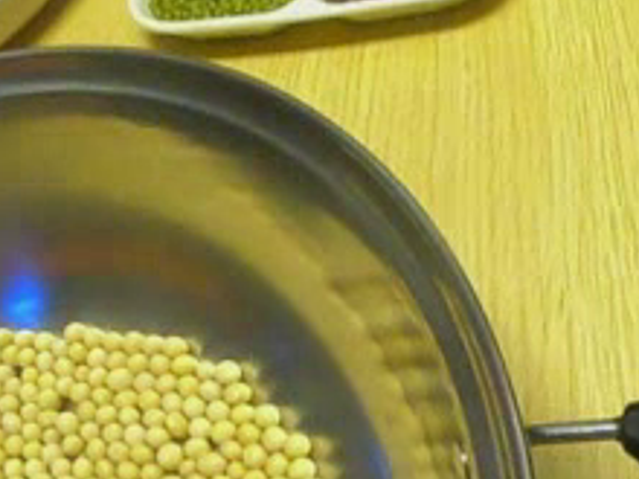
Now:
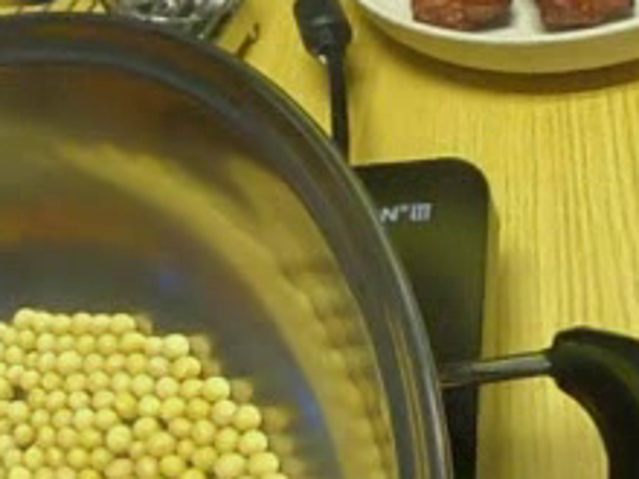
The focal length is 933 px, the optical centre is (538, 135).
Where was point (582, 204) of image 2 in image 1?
out of view
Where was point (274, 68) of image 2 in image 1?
out of view
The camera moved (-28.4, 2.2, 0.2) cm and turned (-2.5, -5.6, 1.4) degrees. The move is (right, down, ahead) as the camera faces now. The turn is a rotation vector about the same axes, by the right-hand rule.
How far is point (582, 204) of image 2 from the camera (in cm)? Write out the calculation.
Match in image 1: out of view, so can't triangulate
Depth: about 30.7 cm
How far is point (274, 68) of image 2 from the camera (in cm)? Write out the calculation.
Match in image 1: out of view, so can't triangulate
Depth: about 37.4 cm
